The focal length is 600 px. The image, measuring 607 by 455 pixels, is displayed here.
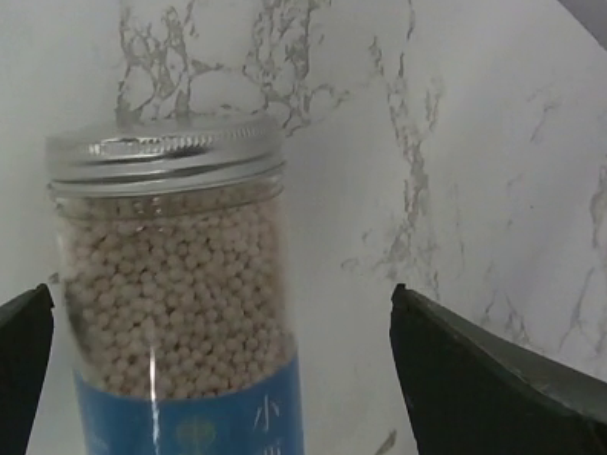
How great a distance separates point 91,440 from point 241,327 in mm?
49

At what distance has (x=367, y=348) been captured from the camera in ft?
0.738

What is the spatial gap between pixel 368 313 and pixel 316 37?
0.322 feet

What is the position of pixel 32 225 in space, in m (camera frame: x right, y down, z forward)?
(-0.077, 0.000, 0.163)

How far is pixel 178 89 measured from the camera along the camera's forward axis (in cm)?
17.5

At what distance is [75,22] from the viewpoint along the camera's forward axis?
15.8 centimetres

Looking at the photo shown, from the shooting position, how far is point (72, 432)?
0.587 feet

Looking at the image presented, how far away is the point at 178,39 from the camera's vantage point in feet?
0.565

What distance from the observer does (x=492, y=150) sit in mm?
234

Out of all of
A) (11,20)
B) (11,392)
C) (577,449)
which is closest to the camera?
(577,449)

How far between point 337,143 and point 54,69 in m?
0.093

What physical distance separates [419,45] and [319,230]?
7.2 cm

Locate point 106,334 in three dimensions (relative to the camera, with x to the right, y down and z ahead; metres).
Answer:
(-0.045, 0.025, 0.134)

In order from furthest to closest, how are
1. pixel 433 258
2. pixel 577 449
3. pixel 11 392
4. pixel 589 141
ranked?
pixel 589 141, pixel 433 258, pixel 11 392, pixel 577 449

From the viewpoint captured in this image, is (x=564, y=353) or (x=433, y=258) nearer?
(x=433, y=258)

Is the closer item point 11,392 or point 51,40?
point 11,392

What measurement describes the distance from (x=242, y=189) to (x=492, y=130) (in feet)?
0.428

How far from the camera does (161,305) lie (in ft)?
0.435

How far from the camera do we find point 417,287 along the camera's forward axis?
0.755 feet

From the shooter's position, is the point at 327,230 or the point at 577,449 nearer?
the point at 577,449

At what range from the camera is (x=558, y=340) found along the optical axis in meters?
0.270

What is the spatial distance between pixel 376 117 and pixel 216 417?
117 millimetres

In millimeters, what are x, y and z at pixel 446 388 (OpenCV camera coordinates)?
(27, 30, 117)
